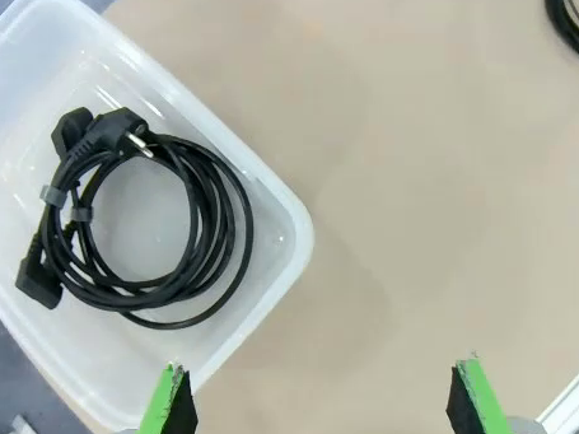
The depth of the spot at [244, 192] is 15.2 inches.
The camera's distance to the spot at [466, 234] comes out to 15.2 inches.
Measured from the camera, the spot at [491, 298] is 15.0 inches away.
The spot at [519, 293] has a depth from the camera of 14.9 inches.
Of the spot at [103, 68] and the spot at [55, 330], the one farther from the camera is the spot at [103, 68].
